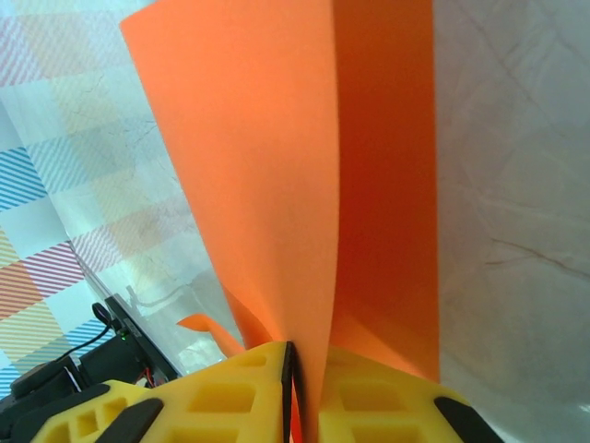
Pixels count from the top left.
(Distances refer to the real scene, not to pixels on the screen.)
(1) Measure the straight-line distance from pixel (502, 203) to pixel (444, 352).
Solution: 0.040m
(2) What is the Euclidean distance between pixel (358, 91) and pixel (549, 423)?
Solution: 0.073m
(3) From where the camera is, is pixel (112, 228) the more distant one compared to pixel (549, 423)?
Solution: yes
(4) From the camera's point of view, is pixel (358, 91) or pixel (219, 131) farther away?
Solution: pixel (219, 131)
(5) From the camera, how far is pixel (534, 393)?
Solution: 0.069m
